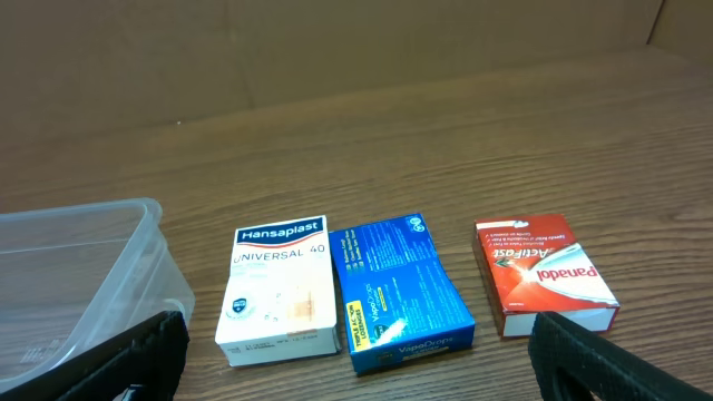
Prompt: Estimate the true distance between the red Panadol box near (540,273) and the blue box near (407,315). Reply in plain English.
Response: Roughly 9.8 cm.

